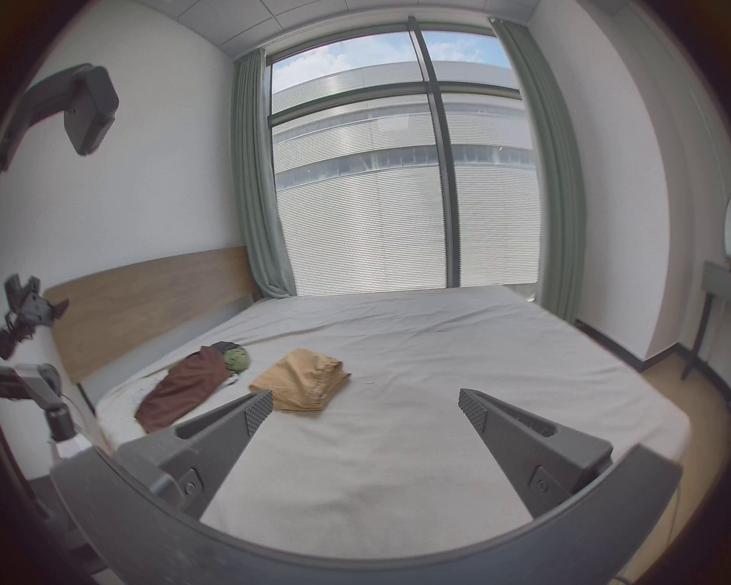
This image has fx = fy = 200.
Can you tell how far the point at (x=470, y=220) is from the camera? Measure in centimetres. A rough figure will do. Looks like 130 cm.
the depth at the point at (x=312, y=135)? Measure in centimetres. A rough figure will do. I'd estimate 135 cm.
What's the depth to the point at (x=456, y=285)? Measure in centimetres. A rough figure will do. The point at (x=456, y=285) sits about 141 cm away.
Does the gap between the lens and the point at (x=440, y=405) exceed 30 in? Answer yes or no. No
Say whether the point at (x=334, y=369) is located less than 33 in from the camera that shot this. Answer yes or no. Yes
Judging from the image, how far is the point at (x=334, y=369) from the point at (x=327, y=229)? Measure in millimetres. Roughly 1251 mm.
